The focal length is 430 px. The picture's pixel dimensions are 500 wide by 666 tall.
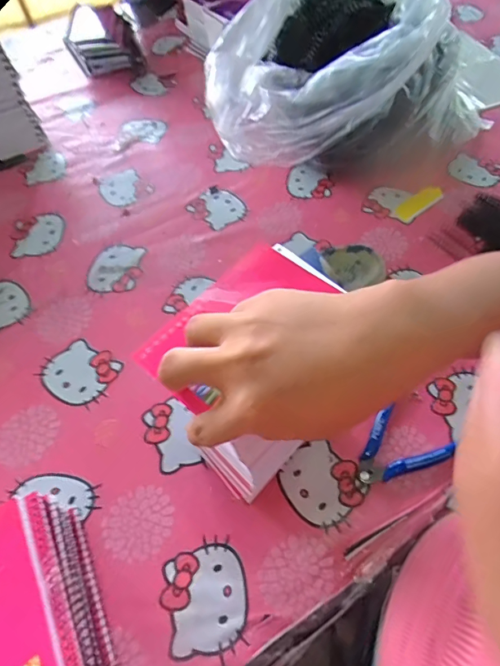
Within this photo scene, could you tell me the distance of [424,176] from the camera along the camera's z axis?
624mm

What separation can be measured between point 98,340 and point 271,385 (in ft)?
1.25

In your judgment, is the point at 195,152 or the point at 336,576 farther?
the point at 195,152

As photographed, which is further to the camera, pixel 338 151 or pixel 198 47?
pixel 198 47

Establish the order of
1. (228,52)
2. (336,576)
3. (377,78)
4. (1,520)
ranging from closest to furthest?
(1,520) < (336,576) < (377,78) < (228,52)

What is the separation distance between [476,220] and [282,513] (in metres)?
0.47

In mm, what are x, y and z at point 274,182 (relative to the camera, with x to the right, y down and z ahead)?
(38, -233, 648)

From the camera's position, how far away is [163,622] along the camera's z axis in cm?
38.0

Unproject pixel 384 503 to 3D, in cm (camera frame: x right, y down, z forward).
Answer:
(12.9, 16.3, 41.4)

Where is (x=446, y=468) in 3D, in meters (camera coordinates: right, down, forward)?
(0.193, 0.132, 0.419)

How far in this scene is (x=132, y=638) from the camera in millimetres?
376

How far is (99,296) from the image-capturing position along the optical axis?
55.8 centimetres

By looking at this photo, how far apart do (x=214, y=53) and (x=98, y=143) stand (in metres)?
0.27

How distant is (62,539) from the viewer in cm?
36.4

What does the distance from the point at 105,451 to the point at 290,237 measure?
14.02 inches

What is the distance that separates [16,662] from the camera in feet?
0.99

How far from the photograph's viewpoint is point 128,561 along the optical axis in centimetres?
40.4

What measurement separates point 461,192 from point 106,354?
55.6 centimetres

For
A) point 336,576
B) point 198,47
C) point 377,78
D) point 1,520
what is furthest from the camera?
point 198,47

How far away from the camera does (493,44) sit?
0.88 m

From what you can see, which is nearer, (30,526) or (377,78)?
(30,526)

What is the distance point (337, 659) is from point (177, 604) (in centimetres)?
14.5

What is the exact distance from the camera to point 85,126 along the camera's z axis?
0.76 metres
